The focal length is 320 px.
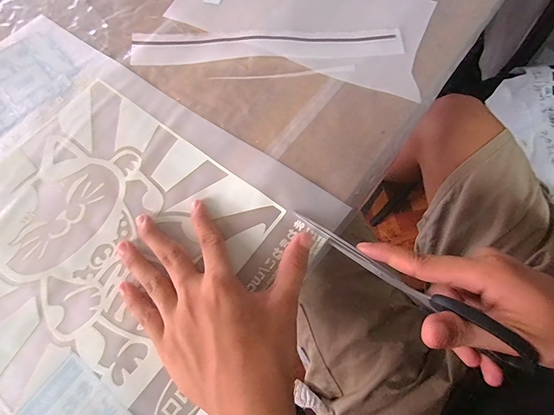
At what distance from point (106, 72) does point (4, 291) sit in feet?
0.75

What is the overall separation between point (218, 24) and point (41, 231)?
0.28 metres

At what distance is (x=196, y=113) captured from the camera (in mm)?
318

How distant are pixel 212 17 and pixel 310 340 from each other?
385 mm

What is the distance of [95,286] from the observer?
0.26 metres

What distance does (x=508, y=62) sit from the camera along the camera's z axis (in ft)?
2.60

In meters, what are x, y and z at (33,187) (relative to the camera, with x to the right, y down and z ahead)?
(-0.224, -0.018, 0.290)

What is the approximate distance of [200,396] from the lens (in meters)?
0.20

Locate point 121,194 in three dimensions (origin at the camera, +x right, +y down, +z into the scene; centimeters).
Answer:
(-14.1, -1.2, 28.8)

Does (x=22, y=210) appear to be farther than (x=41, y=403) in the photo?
Yes

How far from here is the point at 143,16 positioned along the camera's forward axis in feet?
1.21

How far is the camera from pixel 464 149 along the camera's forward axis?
16.09 inches

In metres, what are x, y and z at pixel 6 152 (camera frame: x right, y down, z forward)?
(-0.261, -0.054, 0.304)

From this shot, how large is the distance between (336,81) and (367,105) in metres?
0.04

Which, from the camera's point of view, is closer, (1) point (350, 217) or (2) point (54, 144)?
(1) point (350, 217)

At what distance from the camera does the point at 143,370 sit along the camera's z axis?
235mm

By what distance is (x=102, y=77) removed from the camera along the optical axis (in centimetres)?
33.2

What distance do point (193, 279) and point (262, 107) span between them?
181mm

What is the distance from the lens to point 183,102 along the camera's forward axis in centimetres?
32.4

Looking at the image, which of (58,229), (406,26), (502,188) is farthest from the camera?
(502,188)

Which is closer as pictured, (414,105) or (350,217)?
(350,217)

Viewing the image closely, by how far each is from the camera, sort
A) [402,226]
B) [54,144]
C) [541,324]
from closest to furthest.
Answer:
[541,324] → [54,144] → [402,226]

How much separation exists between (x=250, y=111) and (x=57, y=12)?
28.3 cm
